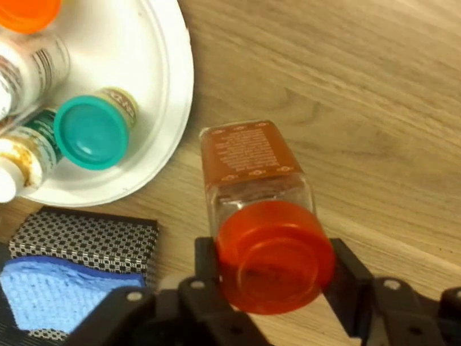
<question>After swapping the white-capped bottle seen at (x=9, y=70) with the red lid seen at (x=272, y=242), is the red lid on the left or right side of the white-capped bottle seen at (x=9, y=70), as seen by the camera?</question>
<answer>left</answer>
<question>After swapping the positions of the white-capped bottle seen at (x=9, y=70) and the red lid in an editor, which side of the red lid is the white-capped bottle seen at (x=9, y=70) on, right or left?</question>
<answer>right</answer>
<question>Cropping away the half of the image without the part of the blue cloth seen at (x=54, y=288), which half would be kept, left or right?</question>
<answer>left</answer>
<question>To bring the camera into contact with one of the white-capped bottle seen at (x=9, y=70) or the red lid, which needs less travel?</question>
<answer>the red lid</answer>
